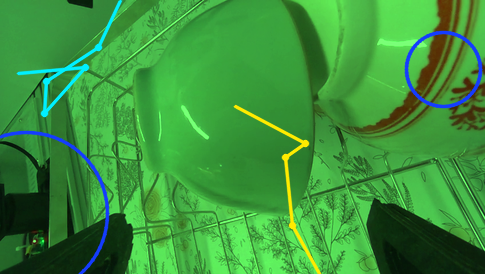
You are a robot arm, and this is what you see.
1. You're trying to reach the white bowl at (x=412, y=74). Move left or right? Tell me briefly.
Looks like right.
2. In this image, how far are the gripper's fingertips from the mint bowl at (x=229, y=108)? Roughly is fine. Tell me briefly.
5 centimeters from the fingertips.
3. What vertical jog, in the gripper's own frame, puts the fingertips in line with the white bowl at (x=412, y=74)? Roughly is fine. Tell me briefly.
Jog 6 centimeters up.
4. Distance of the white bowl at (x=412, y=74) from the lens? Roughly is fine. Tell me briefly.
Around 7 centimeters.
